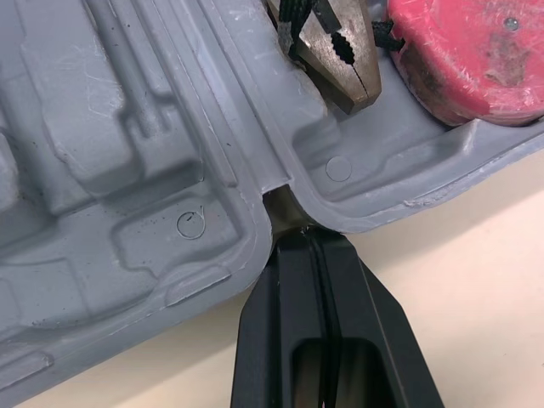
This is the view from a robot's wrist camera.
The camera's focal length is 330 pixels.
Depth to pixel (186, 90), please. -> 3.5 in
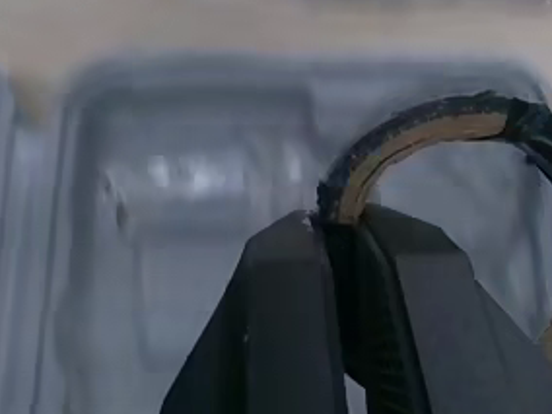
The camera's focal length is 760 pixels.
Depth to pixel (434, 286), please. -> 2.9 in
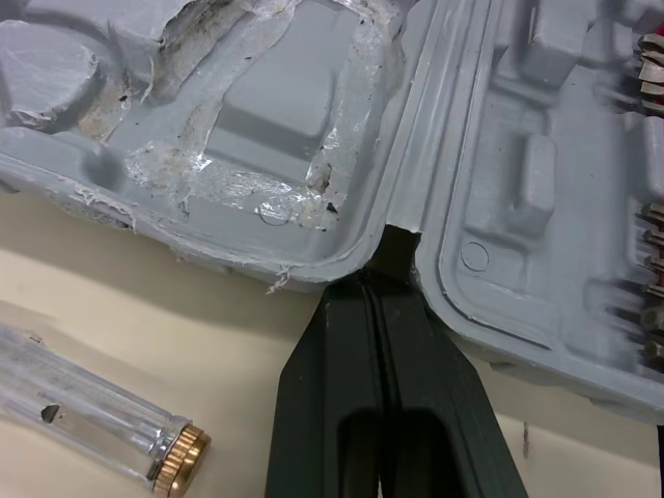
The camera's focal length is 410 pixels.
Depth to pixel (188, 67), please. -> 4.3 in
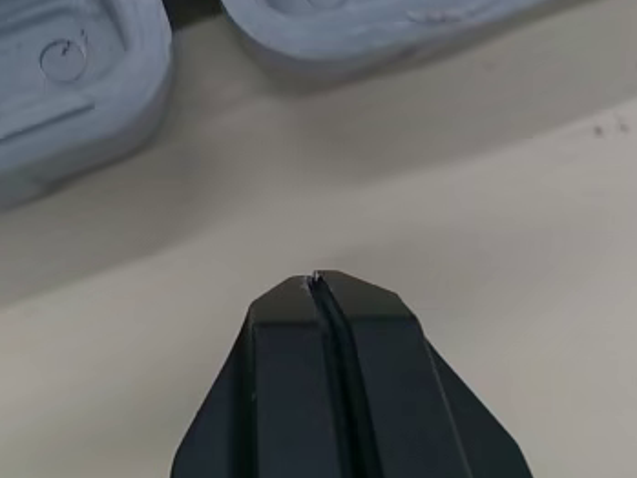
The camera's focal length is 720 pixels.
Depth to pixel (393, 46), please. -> 4.2 in
